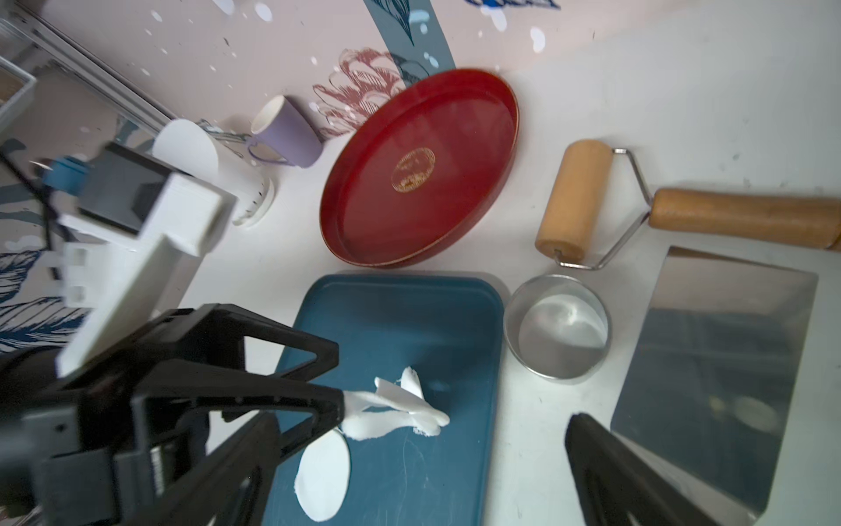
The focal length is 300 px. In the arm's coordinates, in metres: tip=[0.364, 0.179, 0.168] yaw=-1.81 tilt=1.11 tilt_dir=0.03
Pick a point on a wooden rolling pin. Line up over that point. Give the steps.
Wooden rolling pin: pixel (769, 222)
Where the gripper would land: (525, 449)
Offset right in the picture ≈ 0.171 m
Offset up in the picture ≈ 0.109 m
Picture right, in the arm's axes = (cos(yaw), sin(yaw)) = (cos(-1.81), sin(-1.81)) = (-0.237, -0.972)
Picture up, in the arm's axes = (-sin(yaw), cos(yaw)) = (0.972, -0.237)
Move = offset right * picture right + offset up * picture up = 0.171 * (-0.237, -0.972) + 0.109 * (0.972, -0.237) = (0.065, -0.192) m
New position = tip + move = (0.364, 0.179) + (0.065, -0.192) = (0.429, -0.013) m
Length of the move = sqrt(0.065^2 + (-0.192)^2) = 0.203 m
Lined up already (within 0.02 m)? 0.203 >= 0.02, so no
